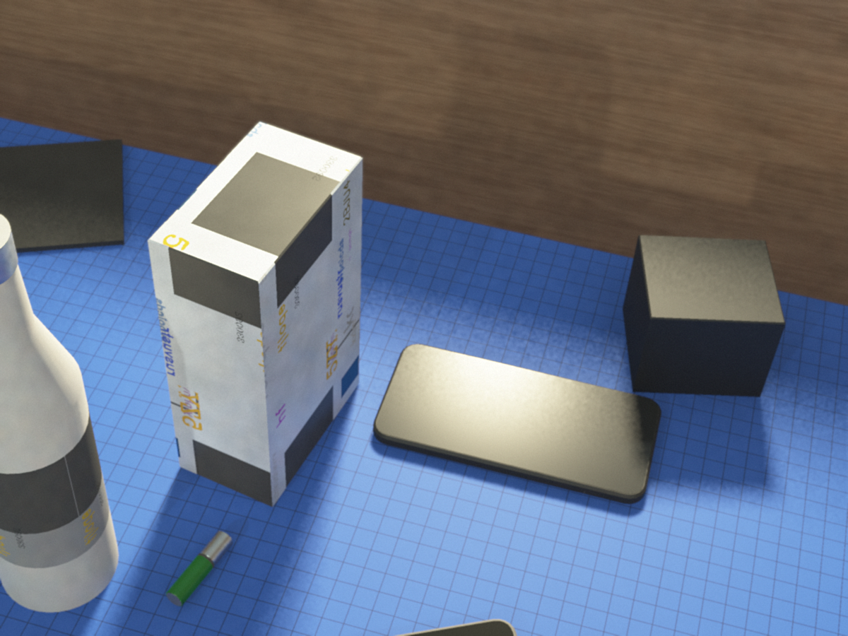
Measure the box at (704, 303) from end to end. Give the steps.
True size ~ 9.2 cm
Opposite edges: (701, 394), (707, 238)
Size in pixels = sqrt((707 - 701)**2 + (394 - 238)**2) = 156 px
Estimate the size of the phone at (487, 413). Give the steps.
True size ~ 15.6 cm
Opposite edges: (385, 389), (653, 454)
Size in pixels = sqrt((653 - 385)**2 + (454 - 389)**2) = 276 px
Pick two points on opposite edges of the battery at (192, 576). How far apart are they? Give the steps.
True size ~ 4.6 cm
Opposite edges: (172, 601), (228, 534)
Size in pixels = sqrt((228 - 172)**2 + (601 - 534)**2) = 87 px
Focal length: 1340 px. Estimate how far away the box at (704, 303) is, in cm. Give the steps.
Depth = focal length * true size / size in pixels = 1340 * 9.2 / 156 = 79.0 cm
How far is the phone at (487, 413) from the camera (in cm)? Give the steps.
Depth = focal length * true size / size in pixels = 1340 * 15.6 / 276 = 75.7 cm
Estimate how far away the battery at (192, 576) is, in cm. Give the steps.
Depth = focal length * true size / size in pixels = 1340 * 4.6 / 87 = 70.9 cm
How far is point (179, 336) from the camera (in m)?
0.66
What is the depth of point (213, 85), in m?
1.11
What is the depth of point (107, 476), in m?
0.74
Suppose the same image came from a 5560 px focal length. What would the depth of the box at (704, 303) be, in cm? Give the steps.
Depth = focal length * true size / size in pixels = 5560 * 9.2 / 156 = 327.9 cm
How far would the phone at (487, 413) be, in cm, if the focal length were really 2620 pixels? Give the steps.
Depth = focal length * true size / size in pixels = 2620 * 15.6 / 276 = 148.1 cm
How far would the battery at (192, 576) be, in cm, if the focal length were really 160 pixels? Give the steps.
Depth = focal length * true size / size in pixels = 160 * 4.6 / 87 = 8.5 cm
